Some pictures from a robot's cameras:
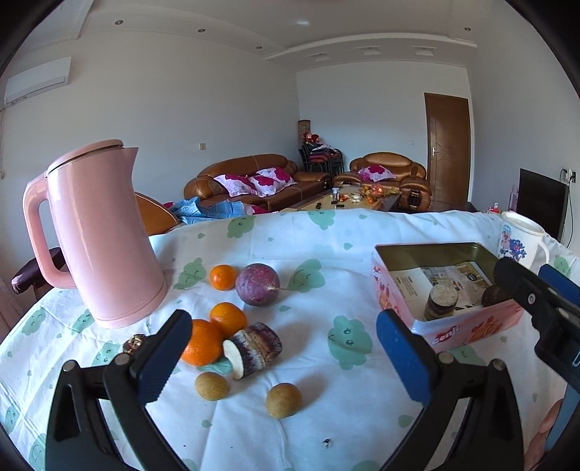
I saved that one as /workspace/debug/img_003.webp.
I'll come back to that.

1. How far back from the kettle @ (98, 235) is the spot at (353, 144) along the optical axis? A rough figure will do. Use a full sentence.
Along the depth axis, the spot at (353, 144) lies beyond the kettle @ (98, 235) by 3.7 meters.
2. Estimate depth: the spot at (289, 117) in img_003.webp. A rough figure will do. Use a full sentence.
Seen from the camera, the spot at (289, 117) in img_003.webp lies at a depth of 3.9 meters.
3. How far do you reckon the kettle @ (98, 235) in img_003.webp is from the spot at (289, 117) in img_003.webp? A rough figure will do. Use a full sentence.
The distance of the kettle @ (98, 235) in img_003.webp from the spot at (289, 117) in img_003.webp is about 4.5 meters.
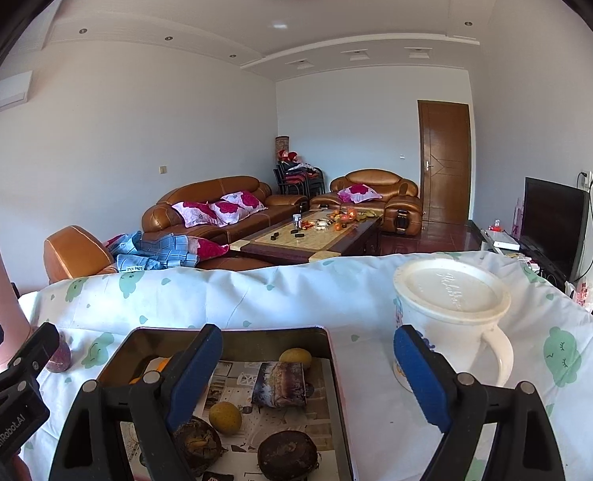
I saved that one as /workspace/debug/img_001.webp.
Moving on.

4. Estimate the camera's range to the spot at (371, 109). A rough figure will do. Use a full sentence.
Relative to the camera, the spot at (371, 109) sits at a depth of 3.6 meters.
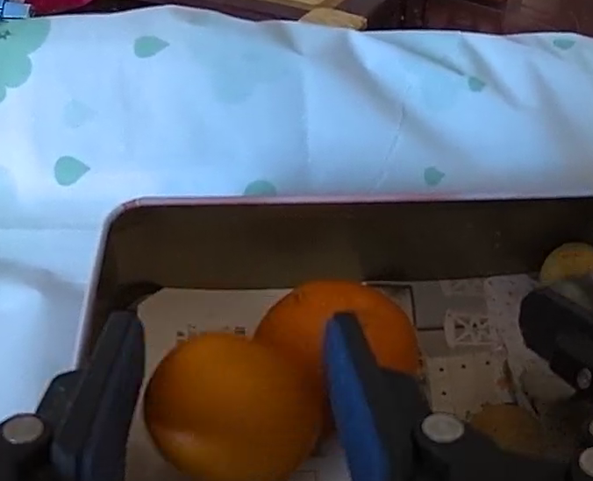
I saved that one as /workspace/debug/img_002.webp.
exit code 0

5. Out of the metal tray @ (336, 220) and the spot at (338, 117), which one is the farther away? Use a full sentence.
Comparing how far the metal tray @ (336, 220) and the spot at (338, 117) are from the camera, the farther is the spot at (338, 117).
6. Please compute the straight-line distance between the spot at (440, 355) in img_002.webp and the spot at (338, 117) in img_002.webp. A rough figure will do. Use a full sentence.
The 3D distance between the spot at (440, 355) in img_002.webp and the spot at (338, 117) in img_002.webp comes to 0.1 meters.
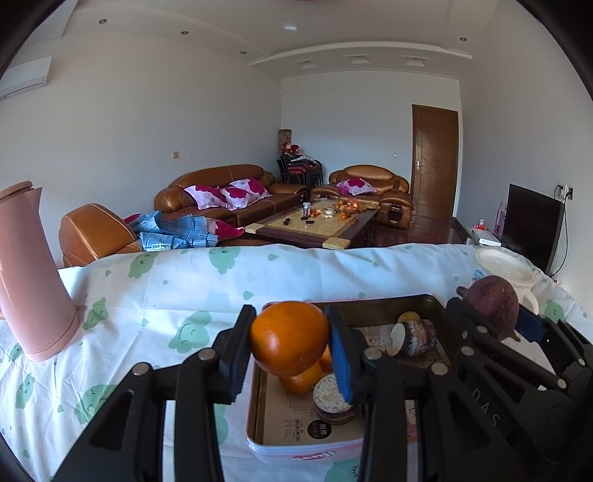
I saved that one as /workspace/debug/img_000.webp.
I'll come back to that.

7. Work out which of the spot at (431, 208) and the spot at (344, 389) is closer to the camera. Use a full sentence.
From the camera's viewpoint, the closer of the spot at (431, 208) and the spot at (344, 389) is the spot at (344, 389).
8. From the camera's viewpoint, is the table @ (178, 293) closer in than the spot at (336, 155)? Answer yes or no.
Yes.
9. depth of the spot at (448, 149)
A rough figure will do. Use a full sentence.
The spot at (448, 149) lies at roughly 3.0 meters from the camera.
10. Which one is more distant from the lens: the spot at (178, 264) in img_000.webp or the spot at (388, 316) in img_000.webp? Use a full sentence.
From the camera's viewpoint, the farther of the spot at (178, 264) in img_000.webp and the spot at (388, 316) in img_000.webp is the spot at (178, 264) in img_000.webp.
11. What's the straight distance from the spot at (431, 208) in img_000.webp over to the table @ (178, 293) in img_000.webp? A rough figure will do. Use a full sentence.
The spot at (431, 208) in img_000.webp and the table @ (178, 293) in img_000.webp sit about 4.4 meters from each other.
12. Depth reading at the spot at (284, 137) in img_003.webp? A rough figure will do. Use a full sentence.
The z-distance from the camera to the spot at (284, 137) in img_003.webp is 3.9 meters.
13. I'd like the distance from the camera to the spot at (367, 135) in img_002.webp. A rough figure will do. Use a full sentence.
The spot at (367, 135) in img_002.webp lies at roughly 0.2 meters from the camera.
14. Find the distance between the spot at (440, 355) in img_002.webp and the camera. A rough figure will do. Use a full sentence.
The spot at (440, 355) in img_002.webp has a depth from the camera of 0.2 meters.
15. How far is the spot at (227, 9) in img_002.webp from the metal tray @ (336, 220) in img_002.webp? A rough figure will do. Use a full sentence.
A straight line from the spot at (227, 9) in img_002.webp to the metal tray @ (336, 220) in img_002.webp would be 1.2 meters long.
